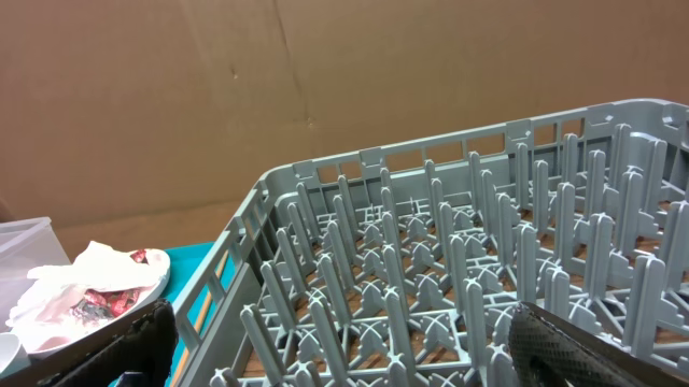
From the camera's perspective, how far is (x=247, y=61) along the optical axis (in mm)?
581

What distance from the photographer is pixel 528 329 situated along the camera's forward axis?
0.283ft

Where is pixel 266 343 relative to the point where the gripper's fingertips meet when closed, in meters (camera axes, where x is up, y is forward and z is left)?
(-0.083, 0.175, 0.058)

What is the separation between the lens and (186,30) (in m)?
0.569

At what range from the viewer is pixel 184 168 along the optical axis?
0.686m

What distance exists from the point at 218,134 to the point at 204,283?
41.2 centimetres

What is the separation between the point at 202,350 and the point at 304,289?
0.407ft

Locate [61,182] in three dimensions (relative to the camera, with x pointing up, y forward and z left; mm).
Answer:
(21, 739, 597)

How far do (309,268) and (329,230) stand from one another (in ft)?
0.297

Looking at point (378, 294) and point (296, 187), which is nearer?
point (378, 294)

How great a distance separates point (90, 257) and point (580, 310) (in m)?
0.532

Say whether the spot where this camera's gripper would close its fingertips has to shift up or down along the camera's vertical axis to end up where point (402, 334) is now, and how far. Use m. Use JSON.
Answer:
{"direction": "down", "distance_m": 0.071}

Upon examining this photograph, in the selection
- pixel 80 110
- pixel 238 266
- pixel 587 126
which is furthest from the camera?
pixel 80 110

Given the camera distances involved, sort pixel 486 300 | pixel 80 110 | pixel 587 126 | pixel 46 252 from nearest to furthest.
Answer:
pixel 486 300, pixel 587 126, pixel 46 252, pixel 80 110

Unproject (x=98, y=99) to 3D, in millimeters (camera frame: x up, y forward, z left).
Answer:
(172, 642, 451)

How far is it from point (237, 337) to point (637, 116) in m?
0.506

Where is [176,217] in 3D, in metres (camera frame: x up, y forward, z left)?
(-0.052, 0.698, 0.331)

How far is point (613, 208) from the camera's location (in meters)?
0.373

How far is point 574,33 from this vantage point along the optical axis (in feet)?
1.684

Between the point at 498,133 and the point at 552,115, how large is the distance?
2.48 inches

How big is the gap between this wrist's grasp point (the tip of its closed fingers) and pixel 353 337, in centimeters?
24.6

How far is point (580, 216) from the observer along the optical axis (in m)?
0.389

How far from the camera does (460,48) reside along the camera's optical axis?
1.764ft

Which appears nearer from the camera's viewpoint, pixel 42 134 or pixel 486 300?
pixel 486 300

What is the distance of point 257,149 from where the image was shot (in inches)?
25.57

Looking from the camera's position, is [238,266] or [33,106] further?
[33,106]

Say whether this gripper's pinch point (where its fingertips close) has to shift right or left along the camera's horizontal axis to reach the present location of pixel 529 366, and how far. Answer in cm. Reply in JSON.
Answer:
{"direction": "right", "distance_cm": 4.7}
